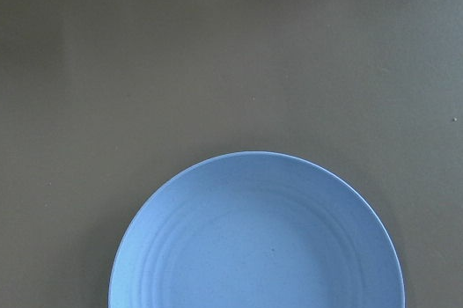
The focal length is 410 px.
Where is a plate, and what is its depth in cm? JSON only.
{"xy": [256, 267], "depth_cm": 33.5}
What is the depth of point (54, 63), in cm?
35.4
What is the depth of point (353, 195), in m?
0.323
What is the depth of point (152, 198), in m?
0.312
